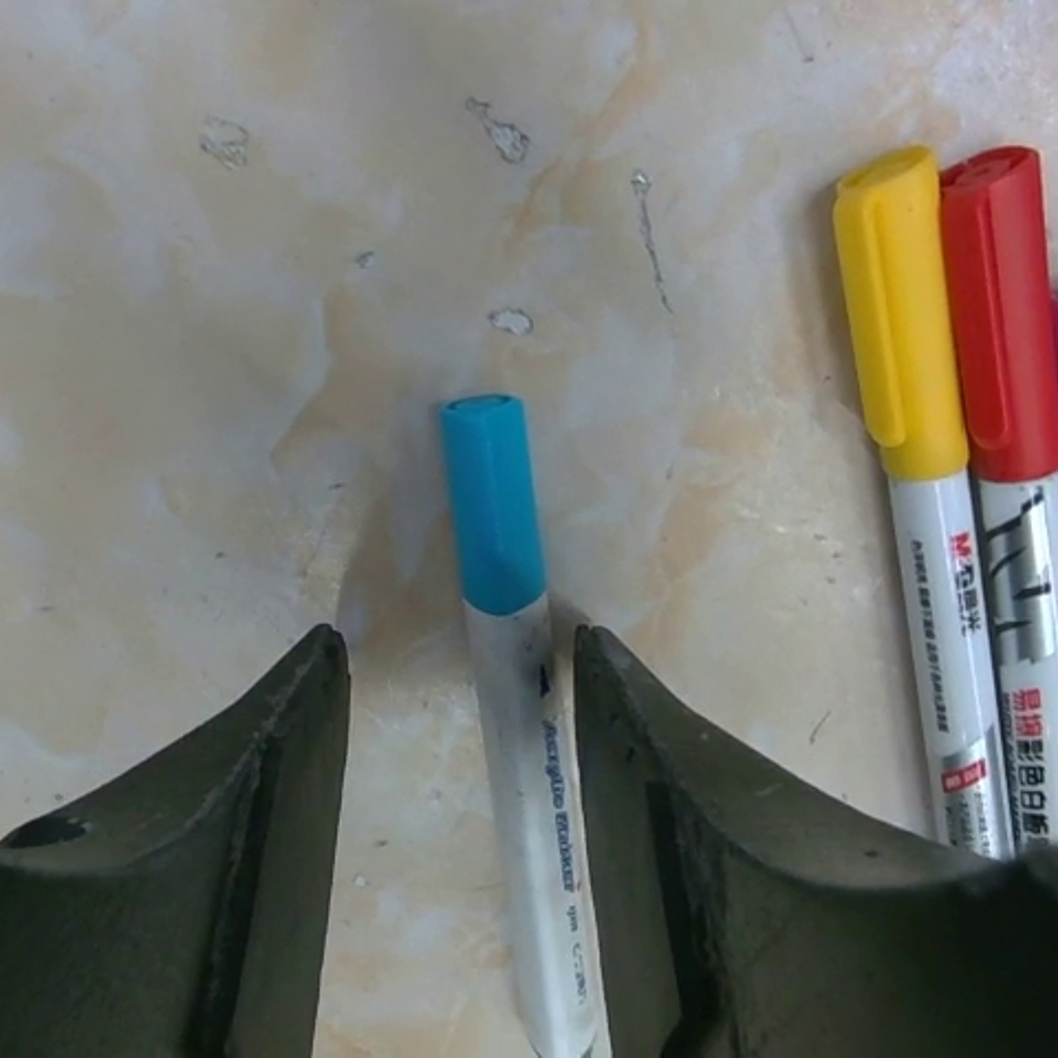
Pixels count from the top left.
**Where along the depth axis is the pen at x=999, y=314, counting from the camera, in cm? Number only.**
12

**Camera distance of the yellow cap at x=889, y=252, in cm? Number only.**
12

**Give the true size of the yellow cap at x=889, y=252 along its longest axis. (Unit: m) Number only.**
0.04

